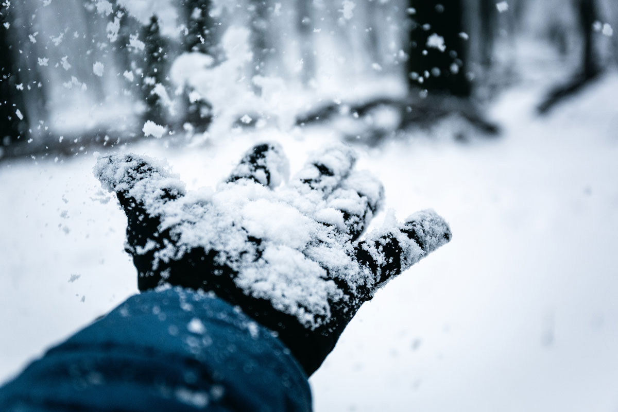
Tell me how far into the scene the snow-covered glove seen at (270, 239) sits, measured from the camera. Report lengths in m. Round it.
0.22m, roughly.

